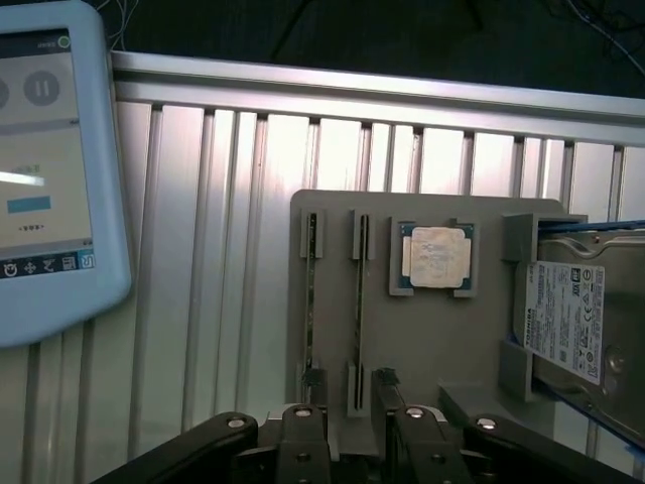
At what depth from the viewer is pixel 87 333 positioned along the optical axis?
0.299 metres

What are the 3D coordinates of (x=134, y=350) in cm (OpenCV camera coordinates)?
(-14.1, 7.8, 29.8)

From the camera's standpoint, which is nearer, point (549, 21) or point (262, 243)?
point (262, 243)

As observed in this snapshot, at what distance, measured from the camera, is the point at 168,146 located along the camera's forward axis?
0.977ft

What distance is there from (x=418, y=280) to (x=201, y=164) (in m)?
0.183

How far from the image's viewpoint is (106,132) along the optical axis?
26.7 centimetres

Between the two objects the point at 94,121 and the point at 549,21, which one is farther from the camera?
the point at 549,21

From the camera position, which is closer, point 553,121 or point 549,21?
point 553,121

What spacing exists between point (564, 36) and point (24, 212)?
4.570 feet

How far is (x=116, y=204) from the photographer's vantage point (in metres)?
0.267

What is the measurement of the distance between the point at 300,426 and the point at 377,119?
254 mm

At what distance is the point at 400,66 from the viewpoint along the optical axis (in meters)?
1.106

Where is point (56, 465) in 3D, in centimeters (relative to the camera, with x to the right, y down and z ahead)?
(-20.1, 16.6, 29.9)

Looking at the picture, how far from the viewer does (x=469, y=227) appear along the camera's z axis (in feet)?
0.940

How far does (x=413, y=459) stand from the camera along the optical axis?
8.1cm

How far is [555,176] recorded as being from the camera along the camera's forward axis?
1.005 ft

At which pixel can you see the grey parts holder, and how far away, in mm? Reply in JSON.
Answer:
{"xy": [432, 343], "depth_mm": 297}

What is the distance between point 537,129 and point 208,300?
28.7cm
